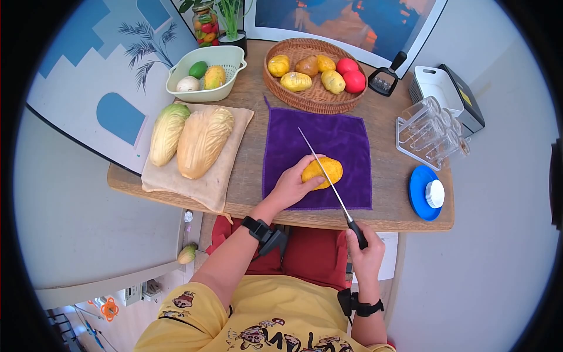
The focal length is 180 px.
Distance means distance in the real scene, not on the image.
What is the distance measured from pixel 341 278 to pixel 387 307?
0.978 m

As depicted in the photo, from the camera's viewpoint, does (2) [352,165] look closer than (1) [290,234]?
Yes

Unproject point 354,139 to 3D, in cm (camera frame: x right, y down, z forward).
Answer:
(18.1, -12.5, 46.4)

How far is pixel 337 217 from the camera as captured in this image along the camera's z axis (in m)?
0.423

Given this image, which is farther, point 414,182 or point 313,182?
point 414,182

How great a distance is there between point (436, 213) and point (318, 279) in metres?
0.428

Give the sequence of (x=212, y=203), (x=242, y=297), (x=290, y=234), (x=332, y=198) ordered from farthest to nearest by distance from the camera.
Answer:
(x=290, y=234) > (x=332, y=198) > (x=212, y=203) > (x=242, y=297)

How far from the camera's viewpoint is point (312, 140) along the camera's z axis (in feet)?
1.479

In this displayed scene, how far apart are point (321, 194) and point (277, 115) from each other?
24.0 cm

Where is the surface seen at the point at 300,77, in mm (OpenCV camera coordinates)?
(32, -298, 437)

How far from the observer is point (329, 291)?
39.0 centimetres

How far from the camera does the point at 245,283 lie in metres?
0.351

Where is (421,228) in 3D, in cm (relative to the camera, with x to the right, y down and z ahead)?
(41.2, 13.7, 43.7)

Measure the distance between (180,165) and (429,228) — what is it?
0.721 m

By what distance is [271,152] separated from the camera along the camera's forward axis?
0.436m

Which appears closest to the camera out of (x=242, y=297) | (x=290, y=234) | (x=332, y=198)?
(x=242, y=297)

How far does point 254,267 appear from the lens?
0.422 meters

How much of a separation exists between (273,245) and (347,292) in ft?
0.654

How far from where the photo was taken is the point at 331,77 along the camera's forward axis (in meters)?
0.448

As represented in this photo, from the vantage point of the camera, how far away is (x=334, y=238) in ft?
1.612

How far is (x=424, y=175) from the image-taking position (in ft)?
1.534

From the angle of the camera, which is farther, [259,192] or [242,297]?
[259,192]

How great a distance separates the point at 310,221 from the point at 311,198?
5.4 centimetres
